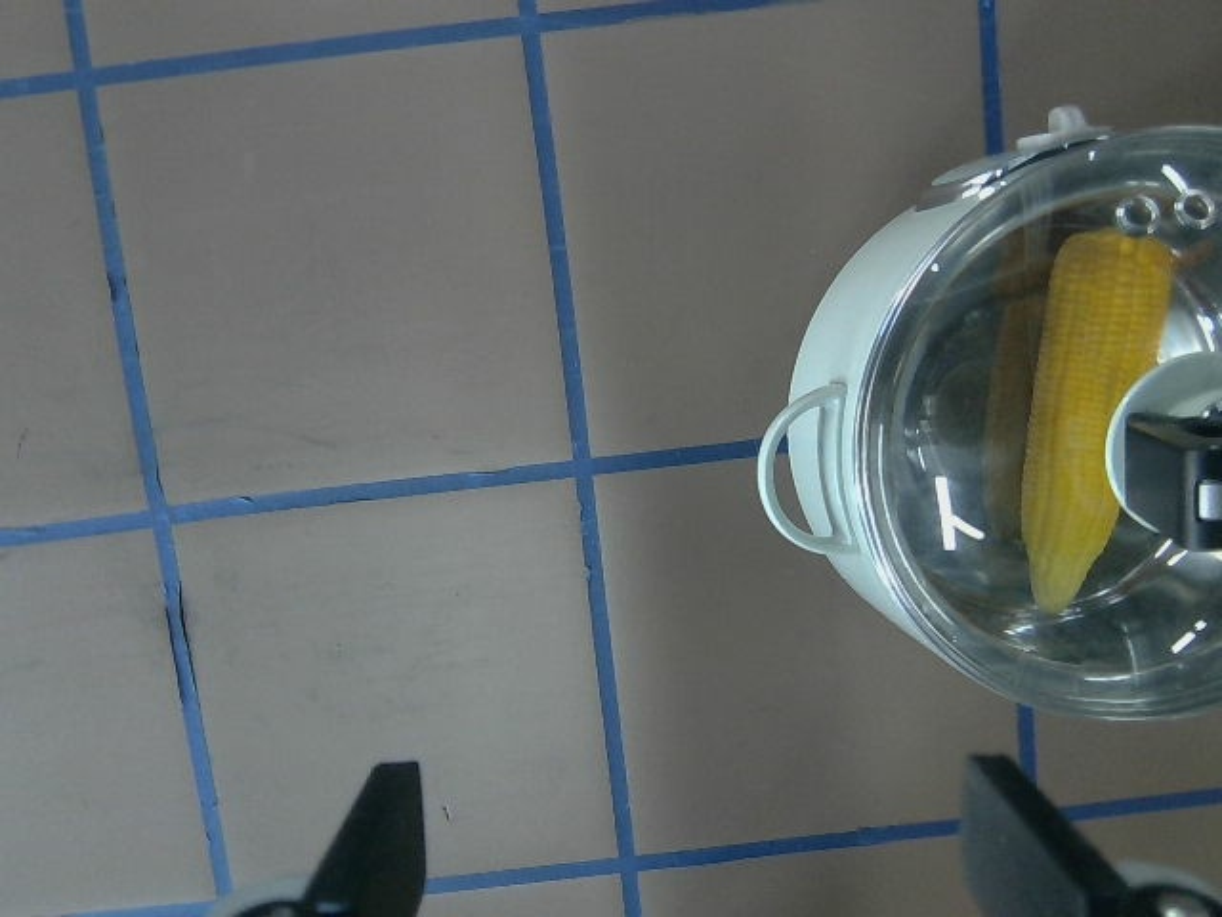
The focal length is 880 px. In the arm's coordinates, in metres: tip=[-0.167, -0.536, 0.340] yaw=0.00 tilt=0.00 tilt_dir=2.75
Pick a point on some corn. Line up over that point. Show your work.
Corn: at (1110, 287)
Spot straight below the gripper: (641, 501)
Offset right in the picture ~ 0.208 m
Offset up in the picture ~ 0.108 m
Picture right, in the arm's axes = (cos(yaw), sin(yaw)) = (cos(0.00), sin(0.00)) = (1.000, 0.000)
Picture up, in the arm's axes = (-sin(yaw), cos(yaw)) = (0.000, 1.000)
Move = offset right * picture right + offset up * picture up = 0.208 * (1.000, 0.000) + 0.108 * (0.000, 1.000) = (0.208, 0.108) m
Target = tip + move = (-0.167, -0.536) + (0.208, 0.108) = (0.041, -0.428) m
Length of the move = sqrt(0.208**2 + 0.108**2) = 0.234 m
Lined up to begin with (within 0.02 m)? 0.234 >= 0.02, so no
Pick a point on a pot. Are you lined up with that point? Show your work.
Pot: at (957, 463)
Spot straight below the gripper: (641, 501)
Offset right in the picture ~ 0.161 m
Offset up in the picture ~ 0.024 m
Picture right, in the arm's axes = (cos(yaw), sin(yaw)) = (cos(0.00), sin(0.00)) = (1.000, 0.000)
Picture up, in the arm's axes = (-sin(yaw), cos(yaw)) = (0.000, 1.000)
Move = offset right * picture right + offset up * picture up = 0.161 * (1.000, 0.000) + 0.024 * (0.000, 1.000) = (0.161, 0.024) m
Target = tip + move = (-0.167, -0.536) + (0.161, 0.024) = (-0.006, -0.512) m
Length of the move = sqrt(0.161**2 + 0.024**2) = 0.163 m
Lined up (within 0.02 m)? 0.163 >= 0.02, so no
